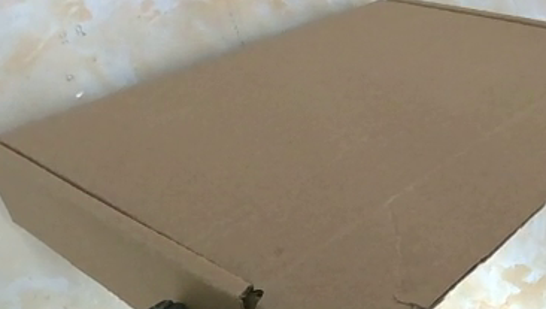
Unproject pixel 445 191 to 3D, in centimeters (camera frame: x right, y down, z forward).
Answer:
(4.2, 0.9, 15.2)

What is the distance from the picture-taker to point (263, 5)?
1.038 feet

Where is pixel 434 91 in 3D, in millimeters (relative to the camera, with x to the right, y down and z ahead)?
(53, -20, 209)

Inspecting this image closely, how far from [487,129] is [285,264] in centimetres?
7.9

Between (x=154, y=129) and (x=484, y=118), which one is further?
(x=154, y=129)

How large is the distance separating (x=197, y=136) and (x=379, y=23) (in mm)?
126

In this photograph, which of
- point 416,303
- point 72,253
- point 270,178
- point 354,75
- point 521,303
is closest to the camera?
point 416,303

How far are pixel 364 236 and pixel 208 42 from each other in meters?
0.178

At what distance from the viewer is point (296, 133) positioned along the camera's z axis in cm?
19.2

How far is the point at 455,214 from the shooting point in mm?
144

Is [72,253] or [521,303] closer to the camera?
[72,253]

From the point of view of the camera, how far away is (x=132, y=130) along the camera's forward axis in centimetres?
21.1

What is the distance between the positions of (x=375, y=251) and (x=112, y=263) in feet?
0.240

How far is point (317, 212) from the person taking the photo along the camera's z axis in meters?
0.151

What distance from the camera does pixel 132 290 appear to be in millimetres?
170

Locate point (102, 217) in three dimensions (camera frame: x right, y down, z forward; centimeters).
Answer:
(-4.1, 1.6, 16.6)

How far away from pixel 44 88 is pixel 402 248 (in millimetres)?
174

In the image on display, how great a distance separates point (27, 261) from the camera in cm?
25.0

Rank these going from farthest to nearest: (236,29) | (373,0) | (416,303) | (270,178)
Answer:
(373,0) > (236,29) > (270,178) > (416,303)

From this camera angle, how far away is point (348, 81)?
228 mm

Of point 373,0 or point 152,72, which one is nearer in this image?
point 152,72

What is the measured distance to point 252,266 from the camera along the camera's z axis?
137 millimetres

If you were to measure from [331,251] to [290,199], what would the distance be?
0.081 ft
